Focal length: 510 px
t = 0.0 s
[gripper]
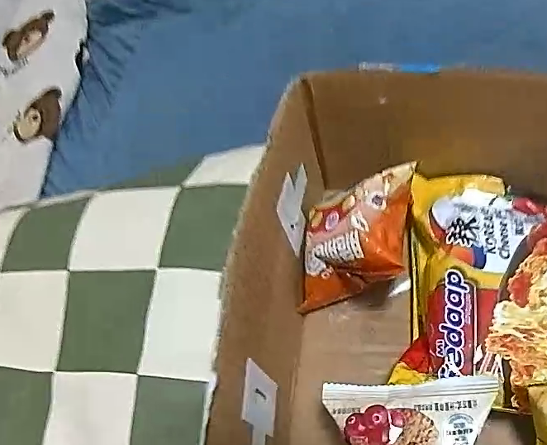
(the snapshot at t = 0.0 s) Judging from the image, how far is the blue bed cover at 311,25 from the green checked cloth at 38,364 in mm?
1082
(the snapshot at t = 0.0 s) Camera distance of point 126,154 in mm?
1046
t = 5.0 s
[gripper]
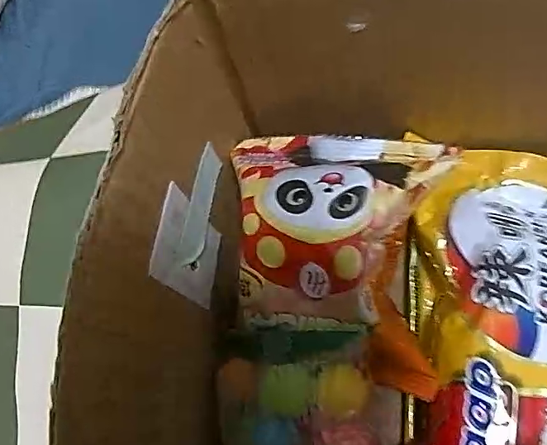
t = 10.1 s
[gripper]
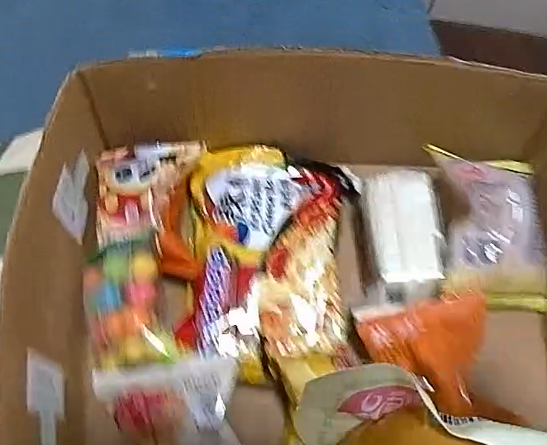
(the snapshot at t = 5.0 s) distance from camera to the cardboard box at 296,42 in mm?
156
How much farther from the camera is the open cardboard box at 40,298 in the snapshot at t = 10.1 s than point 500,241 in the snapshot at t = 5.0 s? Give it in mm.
106
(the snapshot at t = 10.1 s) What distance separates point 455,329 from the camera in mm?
269
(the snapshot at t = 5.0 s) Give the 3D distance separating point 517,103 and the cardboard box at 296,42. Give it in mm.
78
